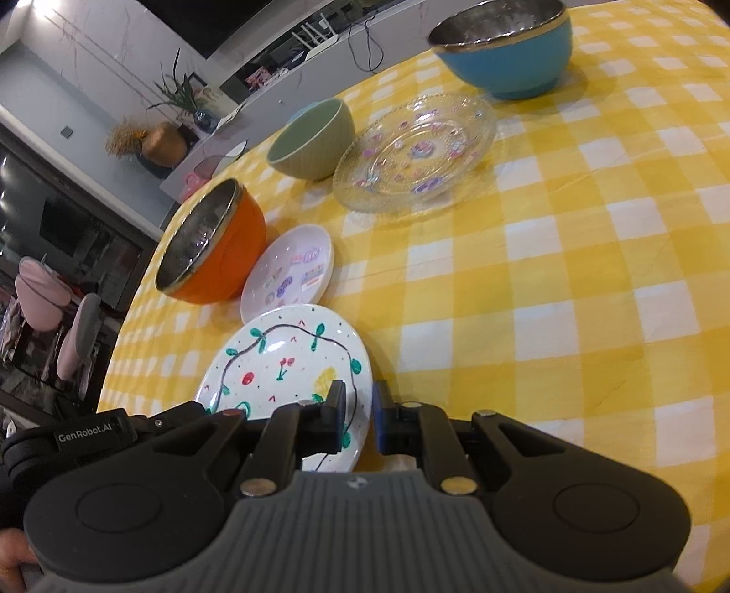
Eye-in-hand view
Distance of the blue steel bowl at (507, 50) from camera < 10cm?
=> no
Let me know the depth of the orange steel bowl at (210, 247).
=> Looks like 24.6cm.
Please tell me the depth of the green bowl at (315, 137) as seen from the camera.
=> I'd estimate 26.8cm.
From the camera, how far is the spot at pixel (446, 176)?
=> Looks like 22.3cm.
Is the spot at pixel (145, 306) or the spot at pixel (378, 33) the nearer one?
=> The spot at pixel (145, 306) is nearer.
The spot at pixel (286, 236) or the spot at pixel (221, 37), farther from camera?
=> The spot at pixel (221, 37) sits farther back.
Estimate depth: the spot at pixel (403, 447).
=> It's roughly 9.3cm from the lens.
